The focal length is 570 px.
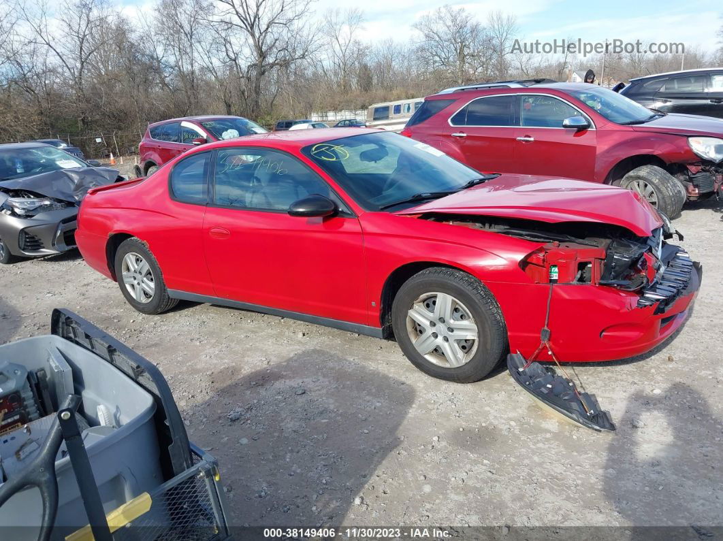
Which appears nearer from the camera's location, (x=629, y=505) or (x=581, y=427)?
(x=629, y=505)

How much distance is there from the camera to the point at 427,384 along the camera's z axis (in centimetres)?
375

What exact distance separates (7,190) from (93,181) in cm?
106

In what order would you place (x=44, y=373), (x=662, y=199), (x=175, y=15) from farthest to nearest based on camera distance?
(x=175, y=15) > (x=662, y=199) > (x=44, y=373)

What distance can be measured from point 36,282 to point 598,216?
650 cm

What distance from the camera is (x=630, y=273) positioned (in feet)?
11.2

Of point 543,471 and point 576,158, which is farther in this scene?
point 576,158

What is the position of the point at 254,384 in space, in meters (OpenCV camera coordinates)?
(-0.75, 0.79, 3.99)

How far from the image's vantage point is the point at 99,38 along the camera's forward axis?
125ft

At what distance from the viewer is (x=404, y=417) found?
3.40 metres

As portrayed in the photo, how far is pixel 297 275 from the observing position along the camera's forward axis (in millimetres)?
4160

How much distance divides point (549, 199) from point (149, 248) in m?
3.38

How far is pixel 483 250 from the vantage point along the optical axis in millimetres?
3387

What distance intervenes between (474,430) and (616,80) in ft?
168

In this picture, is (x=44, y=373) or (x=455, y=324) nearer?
(x=44, y=373)

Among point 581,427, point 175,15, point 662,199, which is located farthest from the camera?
point 175,15

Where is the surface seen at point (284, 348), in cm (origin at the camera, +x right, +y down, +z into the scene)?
(-60, 61, 449)

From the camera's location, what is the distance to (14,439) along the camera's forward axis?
2.08m

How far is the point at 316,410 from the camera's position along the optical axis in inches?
141

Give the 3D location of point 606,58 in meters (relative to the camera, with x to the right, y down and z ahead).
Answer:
(22.88, -19.74, 53.44)

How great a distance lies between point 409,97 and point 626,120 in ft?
136

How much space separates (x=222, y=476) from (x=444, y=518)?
1.21m

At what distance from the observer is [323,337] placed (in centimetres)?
460
